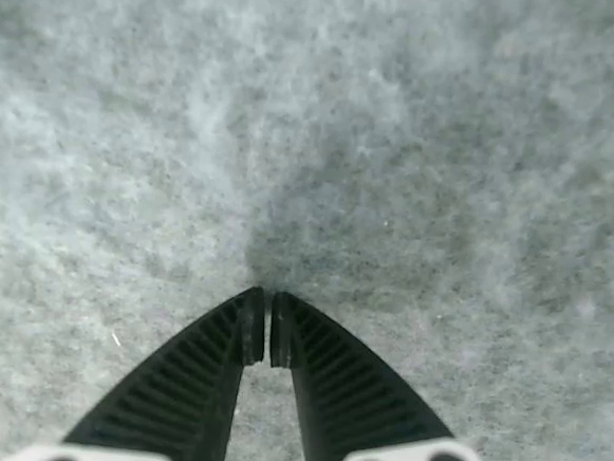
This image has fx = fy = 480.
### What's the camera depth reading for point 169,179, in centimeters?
10

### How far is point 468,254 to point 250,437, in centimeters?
9

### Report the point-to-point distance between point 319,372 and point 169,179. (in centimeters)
5

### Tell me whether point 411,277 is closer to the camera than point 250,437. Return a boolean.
true

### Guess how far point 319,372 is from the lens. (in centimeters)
10

